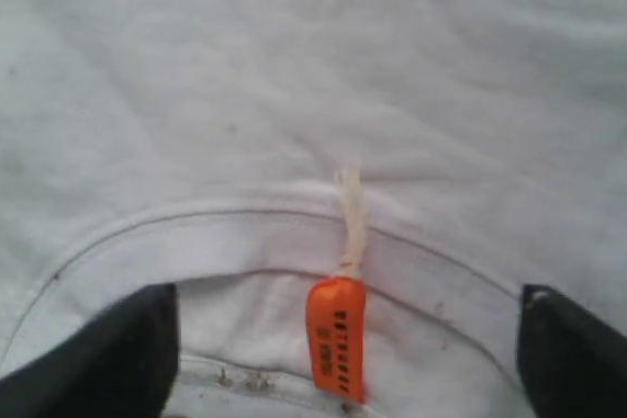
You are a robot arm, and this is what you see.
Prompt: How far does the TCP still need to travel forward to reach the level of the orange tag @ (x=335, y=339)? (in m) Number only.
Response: 0.008

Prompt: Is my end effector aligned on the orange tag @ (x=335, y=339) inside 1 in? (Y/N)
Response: Y

